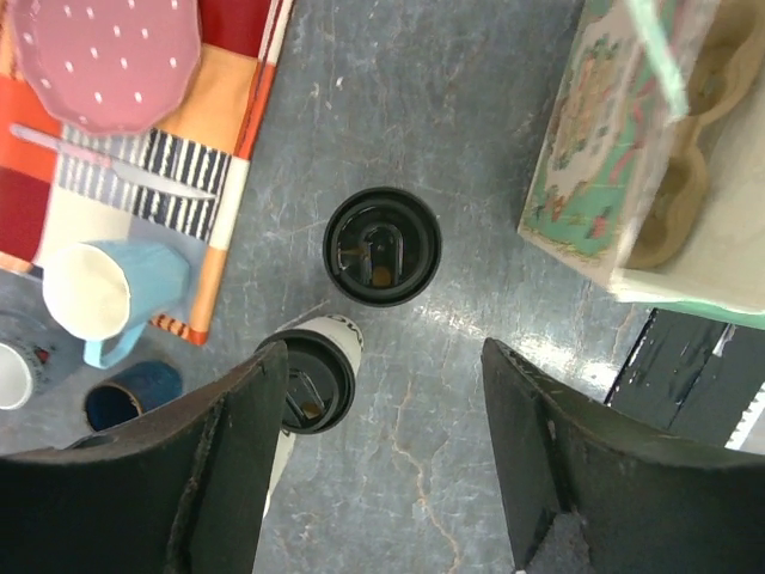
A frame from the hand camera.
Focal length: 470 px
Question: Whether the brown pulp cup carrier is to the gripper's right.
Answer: Yes.

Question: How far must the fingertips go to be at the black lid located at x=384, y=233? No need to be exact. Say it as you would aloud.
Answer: Twenty centimetres.

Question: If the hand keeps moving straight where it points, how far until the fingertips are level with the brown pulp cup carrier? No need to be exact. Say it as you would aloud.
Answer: Twenty-six centimetres.

